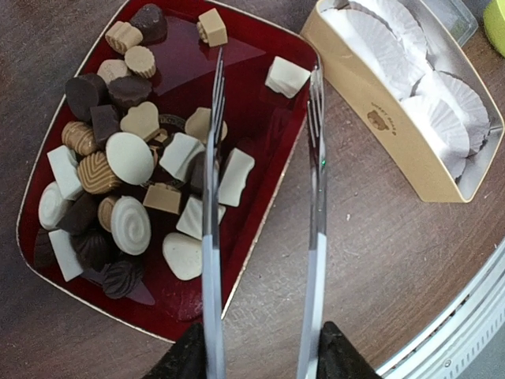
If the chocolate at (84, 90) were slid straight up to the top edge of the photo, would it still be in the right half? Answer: no
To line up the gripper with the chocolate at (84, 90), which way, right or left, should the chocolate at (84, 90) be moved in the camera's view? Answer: right
